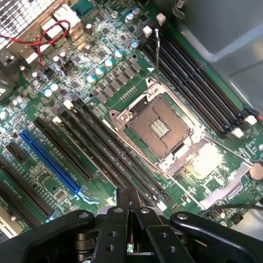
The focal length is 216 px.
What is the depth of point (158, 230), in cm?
8.8
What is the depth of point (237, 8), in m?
0.17
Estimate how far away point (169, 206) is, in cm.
24.7
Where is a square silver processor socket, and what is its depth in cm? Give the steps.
Location: (163, 128)
Edge pixels: (133, 100), (185, 158)
Size in pixels = √((185 - 133)² + (158 - 100)²) = 78 px
Real size ≈ 8.8 cm
Distance from the camera = focal length × real size / size in pixels = 216 × 8.8 / 78 = 24.4 cm
